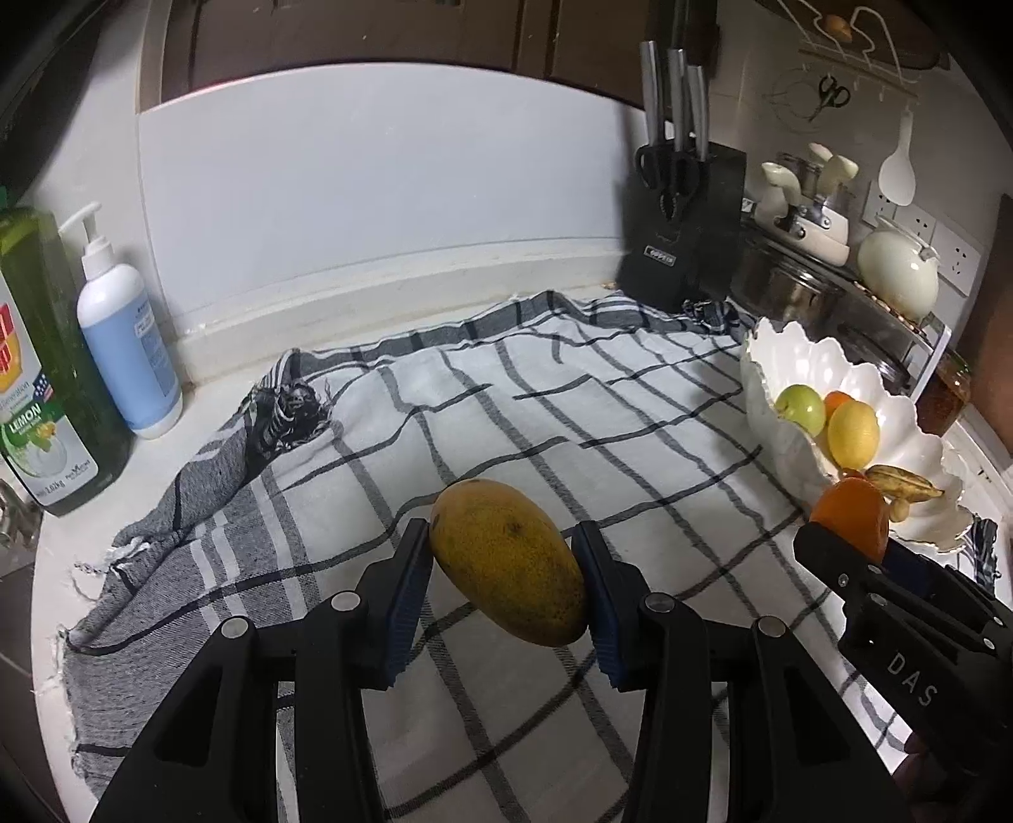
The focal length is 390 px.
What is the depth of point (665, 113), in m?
0.280
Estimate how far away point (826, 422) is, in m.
0.274
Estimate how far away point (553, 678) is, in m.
0.145
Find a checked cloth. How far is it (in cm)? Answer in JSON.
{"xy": [444, 412], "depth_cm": 26.0}
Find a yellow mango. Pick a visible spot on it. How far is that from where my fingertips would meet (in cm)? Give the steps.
Where the fingertips would meet: at (501, 531), depth: about 13.1 cm
Yellow mango: at (507, 561), depth: about 8.9 cm
Forward = object depth - fingertip depth = 8.9 - 13.1 = -4.2 cm
Right of the fingertips: about 0.1 cm
Down from the fingertips: about -0.4 cm
Straight-line distance = sqrt(forward^2 + right^2 + down^2) = sqrt((-4.2)^2 + 0.1^2 + (-0.4)^2) = 4.2 cm
